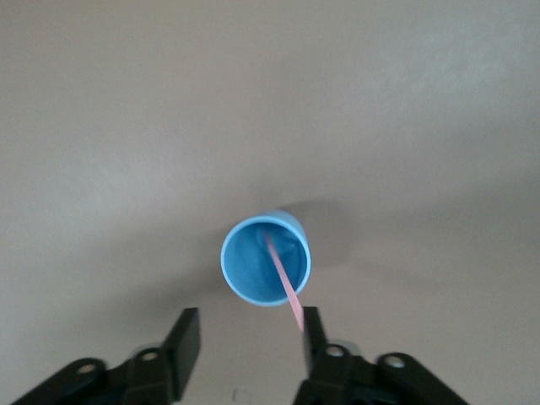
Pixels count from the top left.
Question: how far do I still have to push forward to be even with the blue cup
Use cm. Round it. Just the number.
Answer: 16

Question: Is the blue cup sitting left or right of the fingertips?
Answer: left

